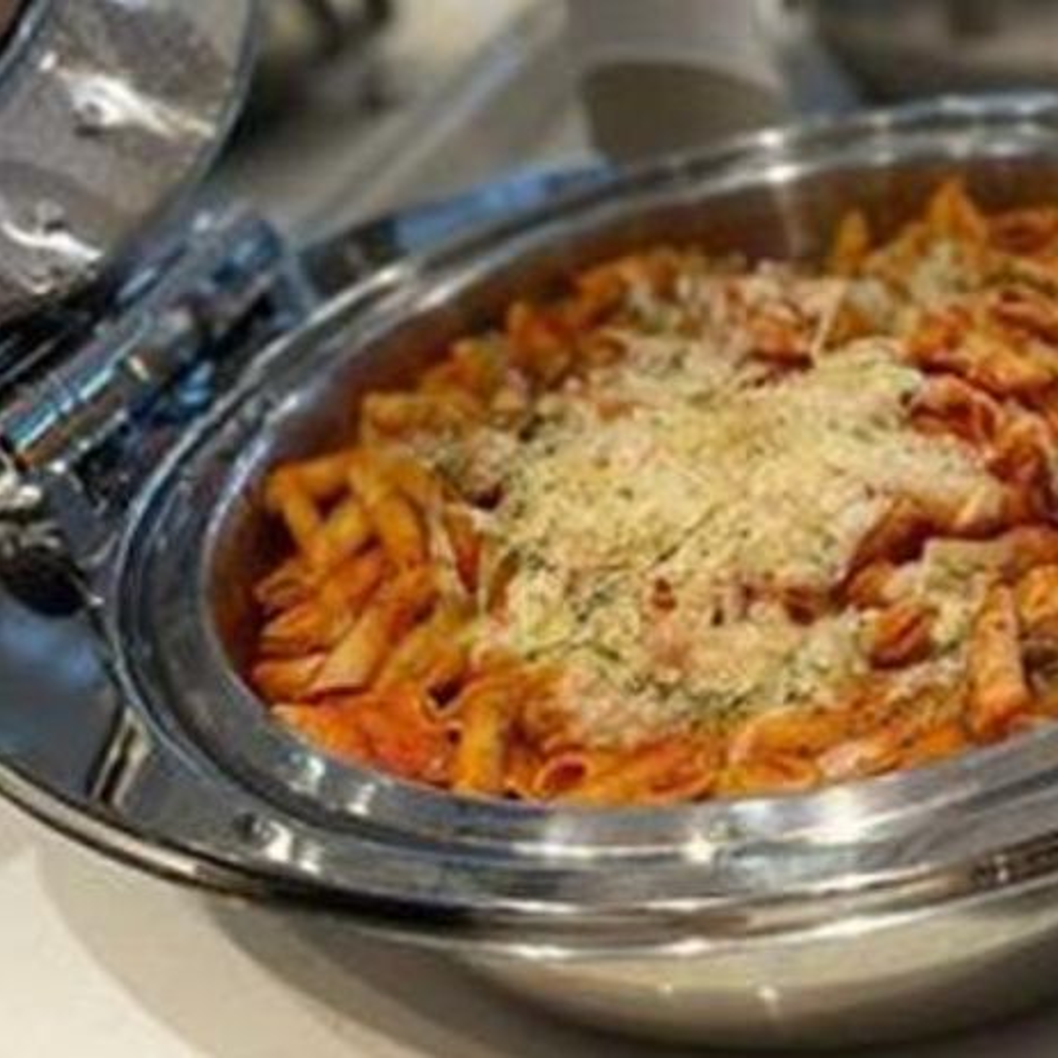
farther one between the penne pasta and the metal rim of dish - The penne pasta
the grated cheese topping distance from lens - 112 cm
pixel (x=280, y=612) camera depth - 117 cm
